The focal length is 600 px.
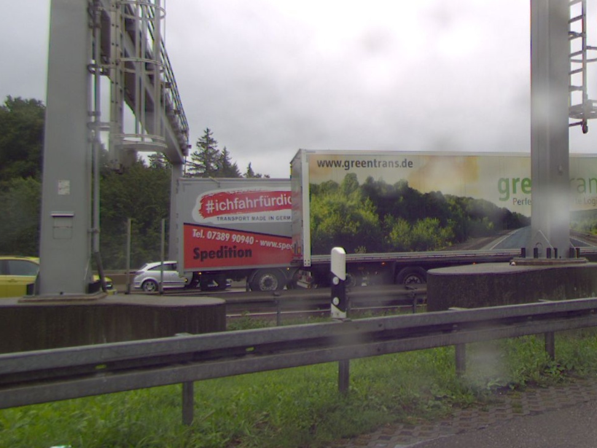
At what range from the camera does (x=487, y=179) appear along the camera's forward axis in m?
16.4

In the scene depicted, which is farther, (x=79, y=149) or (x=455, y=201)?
(x=455, y=201)

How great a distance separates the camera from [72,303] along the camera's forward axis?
8.95m

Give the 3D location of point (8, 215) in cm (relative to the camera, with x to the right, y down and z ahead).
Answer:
(-3376, -102, 7733)

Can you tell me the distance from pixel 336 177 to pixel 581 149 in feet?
24.3

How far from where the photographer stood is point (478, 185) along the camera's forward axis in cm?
1635

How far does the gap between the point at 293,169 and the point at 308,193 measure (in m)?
0.71

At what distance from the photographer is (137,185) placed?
83.7 meters

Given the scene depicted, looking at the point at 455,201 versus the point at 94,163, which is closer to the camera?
the point at 94,163

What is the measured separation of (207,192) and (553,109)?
13.0 m

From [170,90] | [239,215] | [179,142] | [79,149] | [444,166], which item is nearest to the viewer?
[79,149]

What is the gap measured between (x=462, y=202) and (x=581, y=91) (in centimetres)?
727

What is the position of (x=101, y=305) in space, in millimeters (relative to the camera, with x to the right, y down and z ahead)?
(-2706, 1086, 8946)

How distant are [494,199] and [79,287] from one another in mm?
11196

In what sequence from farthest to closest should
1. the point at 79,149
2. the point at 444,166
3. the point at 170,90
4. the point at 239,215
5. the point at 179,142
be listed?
the point at 179,142
the point at 170,90
the point at 239,215
the point at 444,166
the point at 79,149

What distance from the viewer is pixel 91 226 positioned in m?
9.59

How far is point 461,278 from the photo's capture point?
25.5 ft

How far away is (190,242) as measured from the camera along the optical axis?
1981 cm

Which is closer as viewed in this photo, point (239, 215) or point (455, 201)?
point (455, 201)

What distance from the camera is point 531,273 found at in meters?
7.86

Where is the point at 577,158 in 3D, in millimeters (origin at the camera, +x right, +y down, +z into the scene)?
(8137, -1855, 16727)

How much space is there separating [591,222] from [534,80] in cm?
945

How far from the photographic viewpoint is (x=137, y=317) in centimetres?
902
